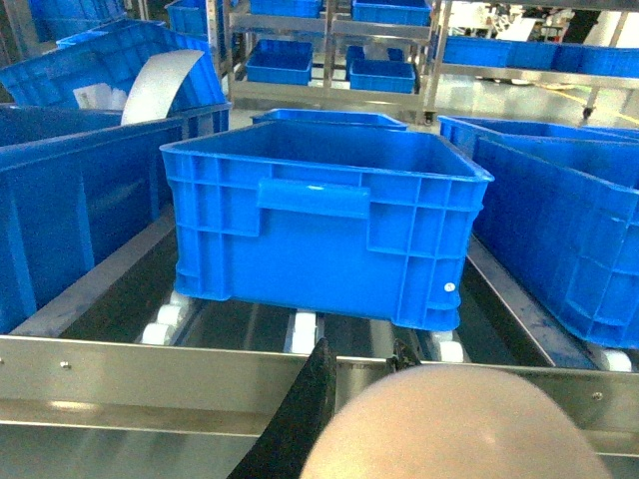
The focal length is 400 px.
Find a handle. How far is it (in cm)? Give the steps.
Location: (287, 195)
Opposite edges: (257, 192), (369, 204)
Size in pixels = sqrt((369 - 257)^2 + (204 - 192)^2) = 113 px
True size ≈ 10.2 cm
Depth = focal length * true size / size in pixels = 400 * 10.2 / 113 = 36.1 cm
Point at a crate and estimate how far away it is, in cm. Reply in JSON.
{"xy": [557, 220], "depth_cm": 46.4}
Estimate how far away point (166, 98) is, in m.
0.68
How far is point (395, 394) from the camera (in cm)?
7.5
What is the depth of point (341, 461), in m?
0.07
